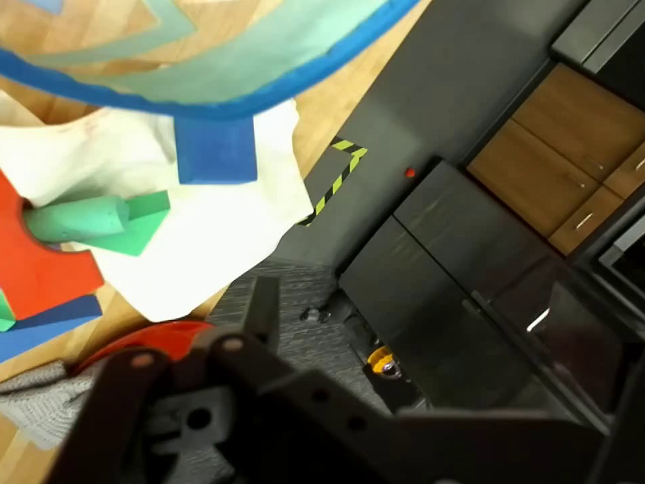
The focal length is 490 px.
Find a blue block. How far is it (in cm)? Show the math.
Location: (216, 146)
Opposite edges: (177, 150), (254, 150)
Size in pixels = 254 - 177 = 77 px
Actual size ≈ 8.5 cm
Distance = focal length · actual size / size in pixels = 490 · 8.5 / 77 = 54.1 cm
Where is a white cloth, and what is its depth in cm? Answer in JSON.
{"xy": [99, 155], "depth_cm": 46.3}
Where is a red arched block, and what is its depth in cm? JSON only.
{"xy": [46, 276], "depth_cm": 44.3}
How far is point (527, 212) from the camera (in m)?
2.589
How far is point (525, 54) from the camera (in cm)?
253.5
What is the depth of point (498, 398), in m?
2.397
